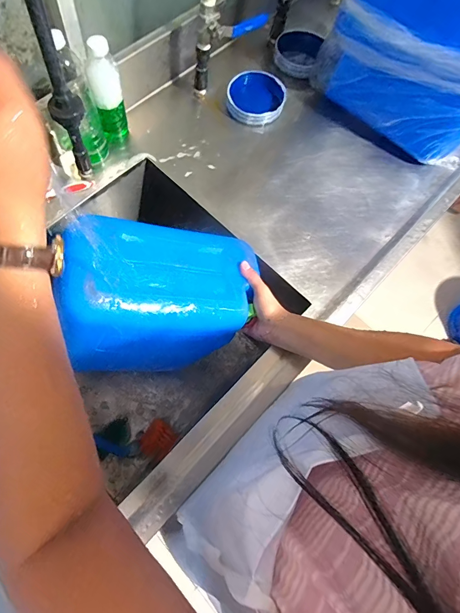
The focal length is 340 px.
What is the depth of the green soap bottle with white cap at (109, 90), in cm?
59.6
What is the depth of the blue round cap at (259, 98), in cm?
69.7
